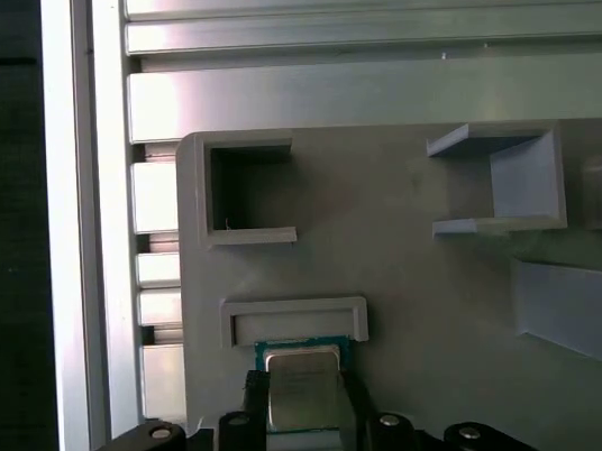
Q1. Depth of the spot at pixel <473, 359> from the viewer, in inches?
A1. 7.6 inches

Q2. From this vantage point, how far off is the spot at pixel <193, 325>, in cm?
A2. 18.5 centimeters

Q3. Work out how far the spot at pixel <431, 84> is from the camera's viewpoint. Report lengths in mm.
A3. 199 millimeters

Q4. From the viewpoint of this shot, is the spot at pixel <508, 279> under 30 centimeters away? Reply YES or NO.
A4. YES

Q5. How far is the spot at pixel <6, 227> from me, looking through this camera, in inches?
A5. 39.8 inches

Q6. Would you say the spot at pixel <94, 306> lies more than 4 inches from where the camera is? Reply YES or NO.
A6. YES

